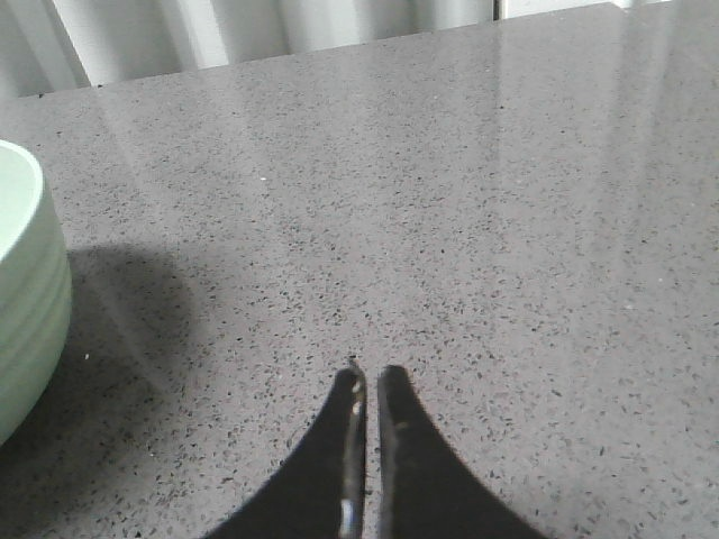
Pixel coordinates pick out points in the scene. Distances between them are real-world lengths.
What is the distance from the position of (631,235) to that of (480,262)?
0.082 metres

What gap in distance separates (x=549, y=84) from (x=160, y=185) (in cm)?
31.9

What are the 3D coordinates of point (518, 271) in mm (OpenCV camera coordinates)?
(81, 7, 287)

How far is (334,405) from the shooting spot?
9.5 cm

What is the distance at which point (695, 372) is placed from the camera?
227 mm

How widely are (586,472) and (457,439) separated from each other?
4.7cm

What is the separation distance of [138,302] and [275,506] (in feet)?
0.875

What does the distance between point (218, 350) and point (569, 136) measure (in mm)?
276

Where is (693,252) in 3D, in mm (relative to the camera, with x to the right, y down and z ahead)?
(167, -3, 281)

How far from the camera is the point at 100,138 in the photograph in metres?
0.492

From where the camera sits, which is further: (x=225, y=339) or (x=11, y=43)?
(x=11, y=43)

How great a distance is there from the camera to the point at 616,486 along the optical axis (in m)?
0.195

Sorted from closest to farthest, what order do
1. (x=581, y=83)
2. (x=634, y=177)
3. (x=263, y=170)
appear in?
(x=634, y=177), (x=263, y=170), (x=581, y=83)

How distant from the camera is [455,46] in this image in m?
0.551

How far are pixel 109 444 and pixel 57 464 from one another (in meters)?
0.021

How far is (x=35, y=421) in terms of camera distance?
0.253m

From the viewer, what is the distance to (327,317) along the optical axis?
0.280 metres

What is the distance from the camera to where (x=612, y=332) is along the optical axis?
248 millimetres

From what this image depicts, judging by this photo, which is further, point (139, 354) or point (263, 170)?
point (263, 170)

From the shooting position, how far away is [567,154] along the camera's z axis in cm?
36.8

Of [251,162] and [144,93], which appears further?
[144,93]

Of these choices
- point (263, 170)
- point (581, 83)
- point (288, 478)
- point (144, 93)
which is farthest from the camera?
point (144, 93)

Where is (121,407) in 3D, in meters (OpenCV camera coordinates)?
(-0.110, 0.068, 0.252)
